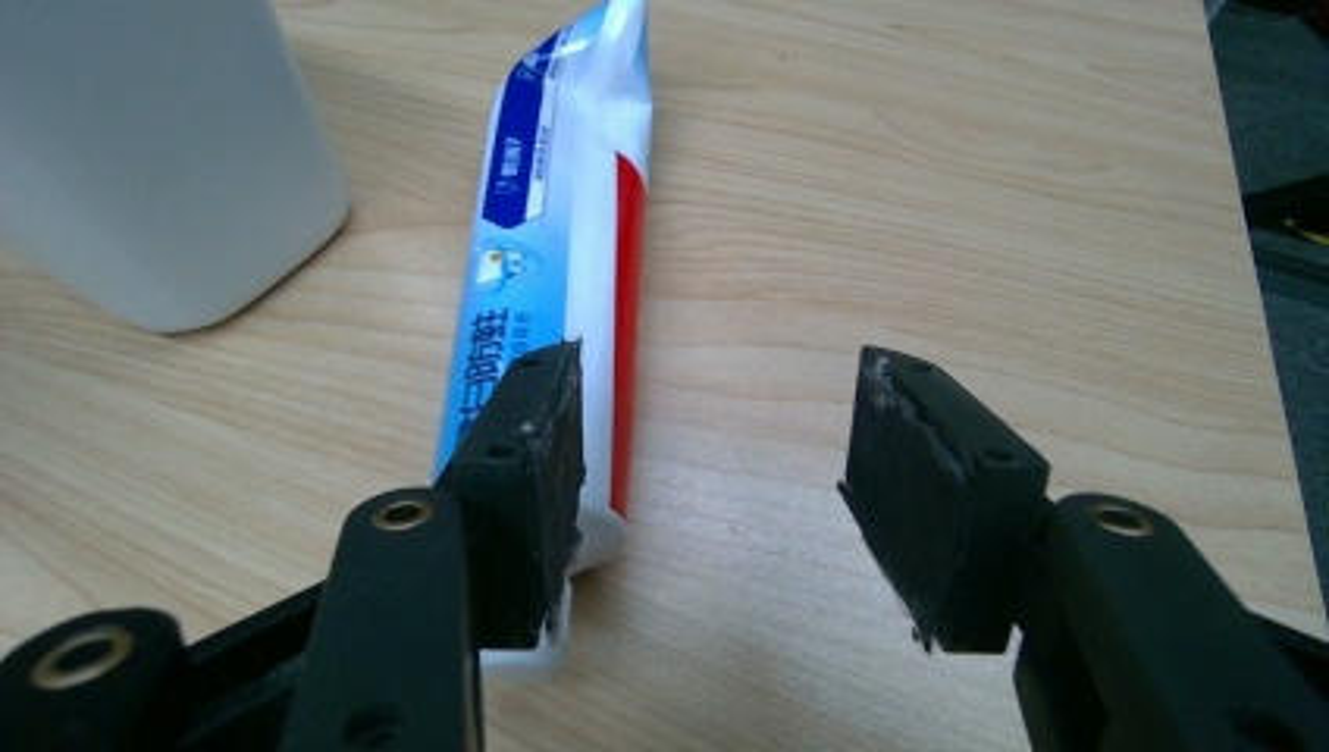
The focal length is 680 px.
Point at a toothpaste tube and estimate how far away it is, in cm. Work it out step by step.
Position in the image: (550, 286)
Edges: (466, 274), (638, 287)
Apparent span = sqrt((638 - 466)**2 + (287 - 274)**2) = 172 px
True span ~ 3.9 cm
Depth = focal length * true span / apparent span = 680 * 3.9 / 172 = 15.4 cm
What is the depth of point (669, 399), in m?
0.17
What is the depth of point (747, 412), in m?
0.17
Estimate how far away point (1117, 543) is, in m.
0.06
